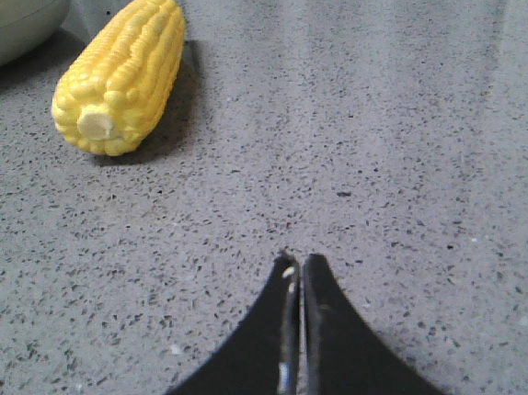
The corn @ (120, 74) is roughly 5.0 cm across.
